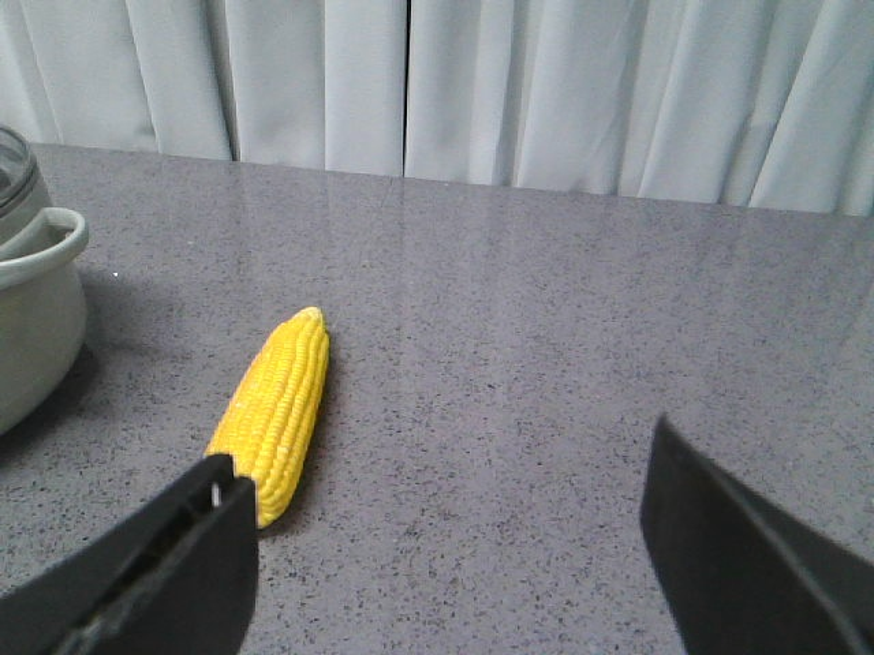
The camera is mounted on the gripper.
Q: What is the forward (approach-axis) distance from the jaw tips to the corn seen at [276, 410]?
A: 0.230 m
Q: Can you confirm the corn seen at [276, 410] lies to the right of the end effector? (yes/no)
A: no
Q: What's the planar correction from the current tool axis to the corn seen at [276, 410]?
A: 0.091 m to the left; 0.110 m down
